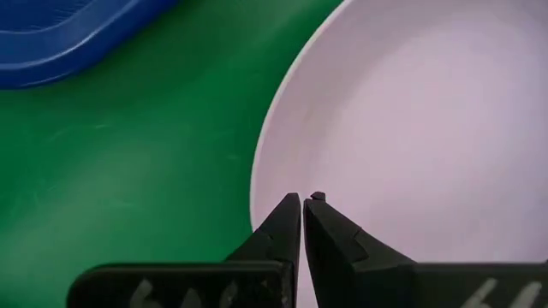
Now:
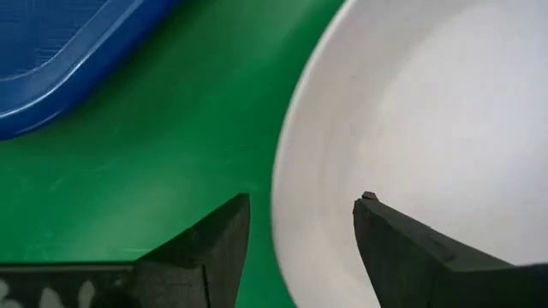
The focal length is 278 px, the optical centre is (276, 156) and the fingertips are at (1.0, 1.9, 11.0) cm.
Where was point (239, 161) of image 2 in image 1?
[226, 135]
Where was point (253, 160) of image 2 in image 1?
[238, 135]
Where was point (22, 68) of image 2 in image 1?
[37, 24]
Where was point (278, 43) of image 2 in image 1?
[269, 37]
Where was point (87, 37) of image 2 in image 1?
[100, 9]
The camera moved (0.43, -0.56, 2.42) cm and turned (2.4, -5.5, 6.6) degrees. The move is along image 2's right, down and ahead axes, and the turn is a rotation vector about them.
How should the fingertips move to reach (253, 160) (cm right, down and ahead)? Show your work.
In image 1: (238, 135)
Lens distortion: small
Corrected for the turn = (238, 135) rotated by (-2.4, 5.5, -6.6) degrees = (263, 150)
Shift in x = 263 - 253 = 10 px
Pixels from centre = 263 - 276 = -13 px
Depth = (focal length * move right - pixels from centre * move ahead) / shift = (278 * 0.43 - (-13) * 2.42) / 10 = (119.54 - (-31.46)) / 10 = 151 / 10 = 15.1 cm
Right of the camera = (x - centre x) * depth / focal length = (253 - 276) * 15.1 / 278 = -1.2 cm
Down from the camera = (y - centre y) * depth / focal length = (160 - 156) * 15.1 / 278 = 0.2 cm
From the fingertips = (right, down, depth) - fingertips = (-1.2, 0.2, 15.1) - (1.0, 1.9, 11.0) = (-2.2, -1.7, 4.1) cm
Would closing now pinch that exact spot? no
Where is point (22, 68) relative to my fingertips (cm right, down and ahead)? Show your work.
In image 1: (37, 24)
Lens distortion: small
Corrected for the turn = (37, 24) rotated by (-2.4, 5.5, -6.6) degrees = (72, 71)
Shift in x = 72 - 22 = 50 px
Pixels from centre = 72 - 276 = -204 px
Depth = (focal length * move right - pixels from centre * move ahead) / shift = (278 * 0.43 - (-204) * 2.42) / 50 = (119.54 - (-493.68)) / 50 = 613.22 / 50 = 12.3 cm
Right of the camera: about -11.4 cm
Down from the camera: about -4.0 cm
From the fingertips = (right, down, depth) - fingertips = (-11.4, -4.0, 12.3) - (1.0, 1.9, 11.0) = (-12.4, -5.9, 1.3) cm
Would closing now pinch that exact spot? no
